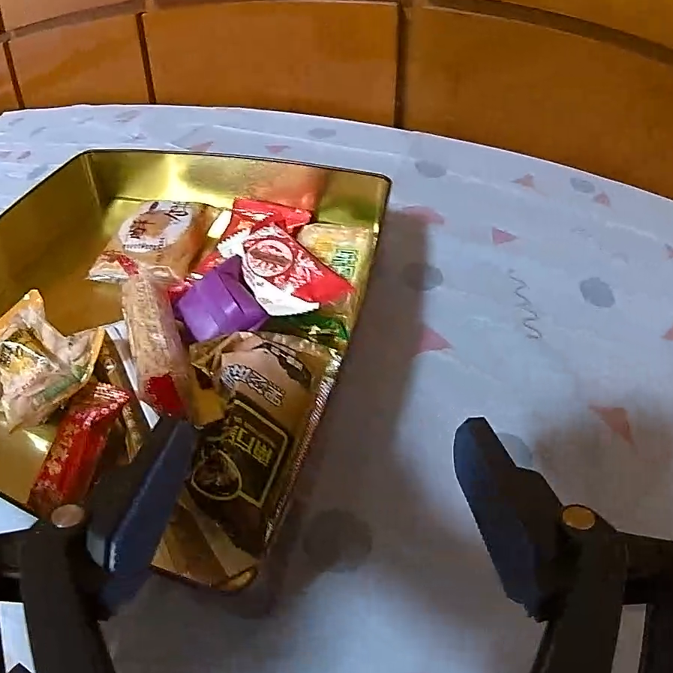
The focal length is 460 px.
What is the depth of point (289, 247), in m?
0.27
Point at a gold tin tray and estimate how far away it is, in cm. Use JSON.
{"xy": [43, 244], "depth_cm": 34.0}
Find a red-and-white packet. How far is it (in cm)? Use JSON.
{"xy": [288, 281], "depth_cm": 25.7}
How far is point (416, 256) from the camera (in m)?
0.34
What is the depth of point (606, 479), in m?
0.20
